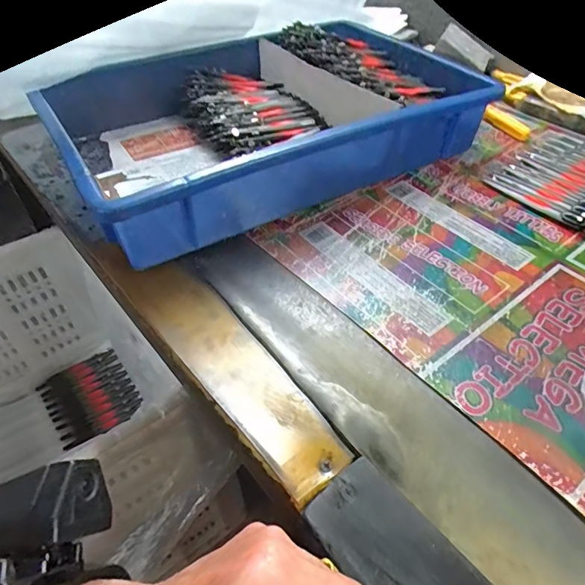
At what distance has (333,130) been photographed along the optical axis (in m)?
0.383

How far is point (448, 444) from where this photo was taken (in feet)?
0.869

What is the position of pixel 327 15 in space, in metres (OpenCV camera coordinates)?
(0.049, -0.382, 0.607)

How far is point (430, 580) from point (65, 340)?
64.0 centimetres

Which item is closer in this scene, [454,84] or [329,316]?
[329,316]

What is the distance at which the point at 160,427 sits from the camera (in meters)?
0.423

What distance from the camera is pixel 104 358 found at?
2.373ft

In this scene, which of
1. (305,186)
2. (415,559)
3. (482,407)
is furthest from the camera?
(305,186)

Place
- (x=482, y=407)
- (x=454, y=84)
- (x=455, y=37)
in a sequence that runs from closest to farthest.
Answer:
(x=482, y=407) → (x=454, y=84) → (x=455, y=37)

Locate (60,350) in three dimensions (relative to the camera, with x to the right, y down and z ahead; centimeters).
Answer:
(-36.4, 9.1, 69.3)

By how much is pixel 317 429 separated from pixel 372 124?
0.277 m

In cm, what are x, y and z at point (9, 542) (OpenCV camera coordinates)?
(-10.6, 9.3, 16.5)

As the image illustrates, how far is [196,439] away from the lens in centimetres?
44.8

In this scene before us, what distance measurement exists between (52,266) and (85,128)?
21.6 cm

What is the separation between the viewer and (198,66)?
515mm

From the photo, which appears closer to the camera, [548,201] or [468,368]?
[468,368]

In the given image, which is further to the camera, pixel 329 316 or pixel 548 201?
pixel 548 201

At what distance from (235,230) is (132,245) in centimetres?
9.3

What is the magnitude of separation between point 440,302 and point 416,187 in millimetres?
160

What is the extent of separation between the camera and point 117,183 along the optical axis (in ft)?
1.445

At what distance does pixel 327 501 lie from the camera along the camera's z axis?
0.235 meters

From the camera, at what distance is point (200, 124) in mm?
519

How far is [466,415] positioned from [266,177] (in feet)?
0.763
